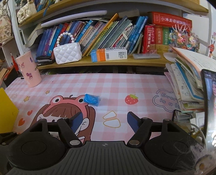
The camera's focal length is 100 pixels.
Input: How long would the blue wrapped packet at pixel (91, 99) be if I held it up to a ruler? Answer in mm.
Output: Approximately 43 mm
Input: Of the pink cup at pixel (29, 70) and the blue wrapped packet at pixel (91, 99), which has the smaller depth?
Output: The blue wrapped packet
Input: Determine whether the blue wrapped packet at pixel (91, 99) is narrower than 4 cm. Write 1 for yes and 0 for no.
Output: 1
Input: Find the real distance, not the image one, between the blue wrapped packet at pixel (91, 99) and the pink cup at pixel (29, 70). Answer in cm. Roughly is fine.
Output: Approximately 33 cm
